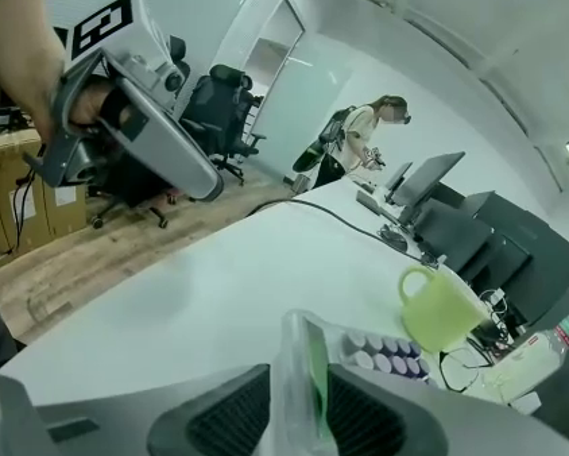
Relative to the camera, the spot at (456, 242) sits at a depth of 67.1 cm.
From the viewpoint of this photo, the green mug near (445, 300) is 17.9 cm away.
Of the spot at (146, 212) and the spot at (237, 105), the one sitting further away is the spot at (237, 105).
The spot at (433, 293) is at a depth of 19.6 cm.
